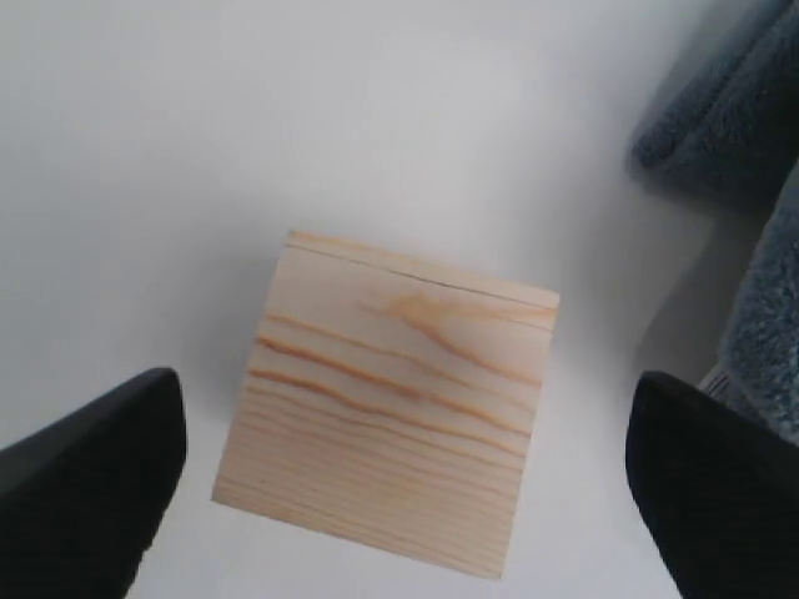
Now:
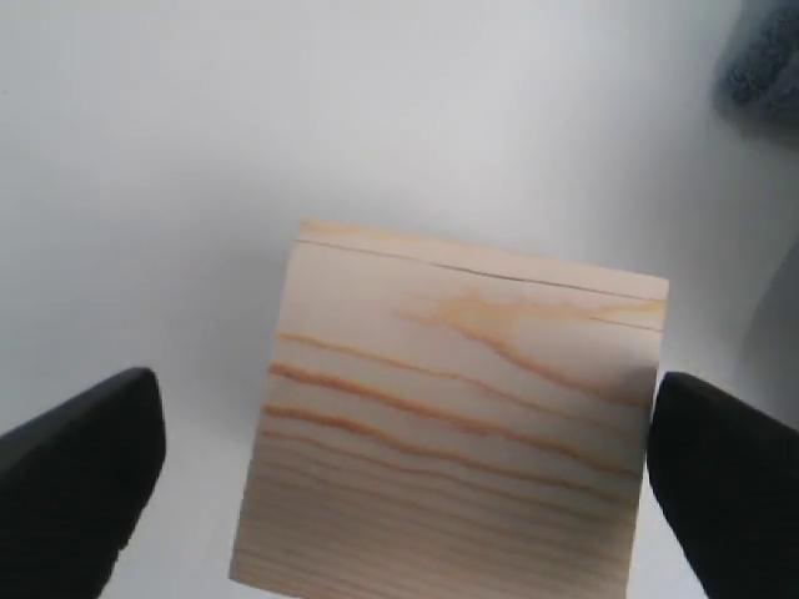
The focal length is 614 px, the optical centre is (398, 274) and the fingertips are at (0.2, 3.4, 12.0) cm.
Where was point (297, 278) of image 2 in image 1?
[284, 273]
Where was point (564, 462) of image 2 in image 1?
[474, 421]
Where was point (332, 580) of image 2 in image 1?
[291, 503]
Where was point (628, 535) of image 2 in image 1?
[517, 478]
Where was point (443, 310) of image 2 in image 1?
[394, 305]
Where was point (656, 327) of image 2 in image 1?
[548, 328]
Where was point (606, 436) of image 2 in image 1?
[506, 404]
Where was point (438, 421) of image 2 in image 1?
[382, 387]
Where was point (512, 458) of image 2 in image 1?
[435, 417]
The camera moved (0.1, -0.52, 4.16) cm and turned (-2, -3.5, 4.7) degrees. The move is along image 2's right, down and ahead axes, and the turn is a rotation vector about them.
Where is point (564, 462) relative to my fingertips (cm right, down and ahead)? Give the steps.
Match in image 1: (474, 421)
Lens distortion: small
Corrected for the turn = (474, 421) rotated by (2, 3.5, -4.7) degrees = (523, 392)
Shift in y = 392 - 462 = -70 px
Pixels from centre = 392 - 274 = 118 px
Depth = (focal length × move down - pixels from centre × move ahead) / shift = (614 × (-0.52) - 118 × 4.16) / (-70) = (-319.28 - 490.88) / (-70) = -810.16 / (-70) = 11.6 cm
Right of the camera = (x - centre x) × depth / focal length = (564 - 398) × 11.6 / 614 = 3.1 cm
Down from the camera = (y - centre y) × depth / focal length = (462 - 274) × 11.6 / 614 = 3.6 cm
Offset = (right, down, depth) - fingertips = (3.1, 3.6, 11.6) - (0.2, 3.4, 12.0) = (2.9, 0.2, -0.4) cm
If I closed now, would that point be between the fingertips? maybe
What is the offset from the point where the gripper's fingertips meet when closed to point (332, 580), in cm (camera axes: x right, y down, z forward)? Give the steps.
Match in image 1: (291, 503)
Lens distortion: small
Corrected for the turn = (291, 503) rotated by (2, 3.5, -4.7) degrees = (348, 484)
Shift in y = 484 - 580 = -96 px
Pixels from centre = 484 - 274 = 210 px
Depth = (focal length × move down - pixels from centre × move ahead) / shift = (614 × (-0.52) - 210 × 4.16) / (-96) = (-319.28 - 873.6) / (-96) = -1192.88 / (-96) = 12.4 cm
Right of the camera = (x - centre x) × depth / focal length = (332 - 398) × 12.4 / 614 = -1.3 cm
Down from the camera = (y - centre y) × depth / focal length = (580 - 274) × 12.4 / 614 = 6.2 cm
Offset = (right, down, depth) - fingertips = (-1.3, 6.2, 12.4) - (0.2, 3.4, 12.0) = (-1.5, 2.8, 0.4) cm
If I closed now, would that point be between the fingertips? no
